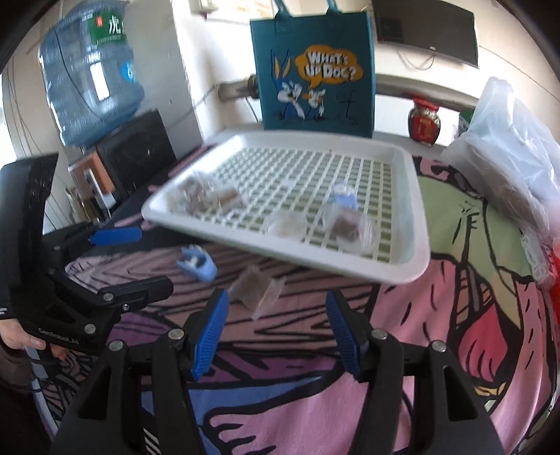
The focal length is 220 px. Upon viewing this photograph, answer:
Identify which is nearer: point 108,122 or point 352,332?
point 352,332

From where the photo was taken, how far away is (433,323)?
0.419 ft

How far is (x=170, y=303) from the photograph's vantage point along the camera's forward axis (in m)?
0.176

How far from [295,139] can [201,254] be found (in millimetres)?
256

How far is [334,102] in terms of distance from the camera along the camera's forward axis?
0.378m

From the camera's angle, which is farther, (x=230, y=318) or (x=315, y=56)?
(x=315, y=56)

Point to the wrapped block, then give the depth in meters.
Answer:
(257, 289), 0.158 meters

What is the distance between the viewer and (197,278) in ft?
0.616

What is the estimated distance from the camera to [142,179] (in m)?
0.439

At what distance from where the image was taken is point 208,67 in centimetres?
43.7

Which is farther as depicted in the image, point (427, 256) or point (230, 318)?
point (230, 318)

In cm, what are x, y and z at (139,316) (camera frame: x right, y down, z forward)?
(-13.3, 7.8, 16.6)

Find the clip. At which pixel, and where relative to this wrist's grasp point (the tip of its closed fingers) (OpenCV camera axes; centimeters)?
[198, 264], offset (-7.6, -1.0, 6.4)

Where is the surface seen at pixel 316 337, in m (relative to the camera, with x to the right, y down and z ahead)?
(0.028, 0.074, 0.142)

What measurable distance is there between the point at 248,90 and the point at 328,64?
24.8 cm

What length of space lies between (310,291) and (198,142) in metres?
0.527

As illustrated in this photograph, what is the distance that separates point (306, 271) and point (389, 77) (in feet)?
1.652

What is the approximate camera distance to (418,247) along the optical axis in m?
0.141

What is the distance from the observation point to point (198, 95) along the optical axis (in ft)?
1.476
